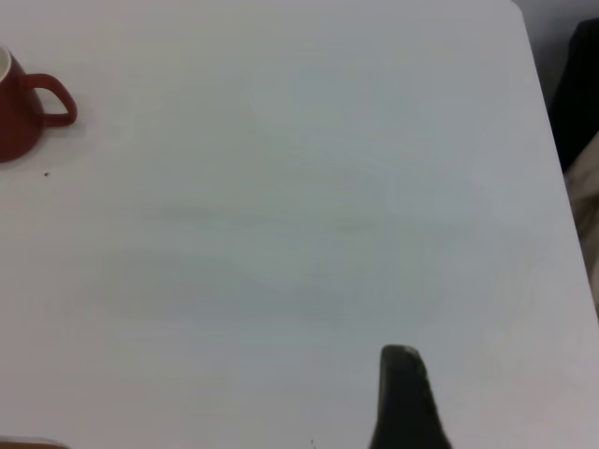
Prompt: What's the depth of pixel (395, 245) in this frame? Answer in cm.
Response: 49.6 cm.

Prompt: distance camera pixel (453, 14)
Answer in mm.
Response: 656 mm.

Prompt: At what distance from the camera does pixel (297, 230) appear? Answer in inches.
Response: 19.6 in.

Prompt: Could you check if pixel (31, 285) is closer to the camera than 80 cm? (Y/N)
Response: Y.

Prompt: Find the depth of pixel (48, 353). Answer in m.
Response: 0.430 m.

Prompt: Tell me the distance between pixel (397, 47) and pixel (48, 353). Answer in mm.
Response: 458 mm.

